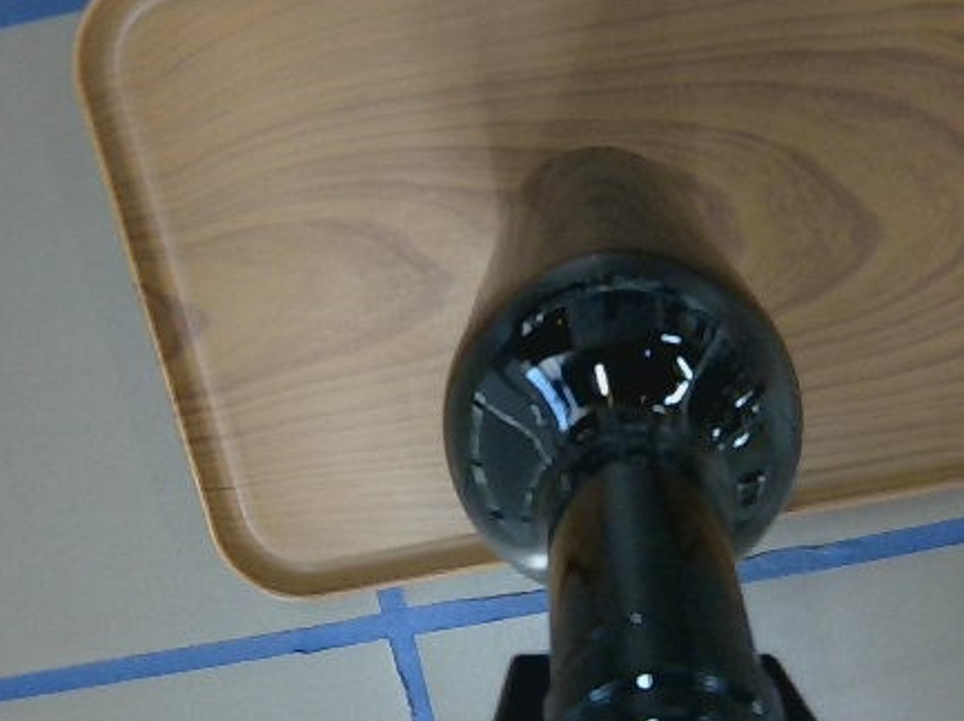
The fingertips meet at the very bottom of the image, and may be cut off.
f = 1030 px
relative position of the tray seen at (795, 12) wrt fingertips in gripper coords right 6 cm, up 15 cm, forward 19 cm
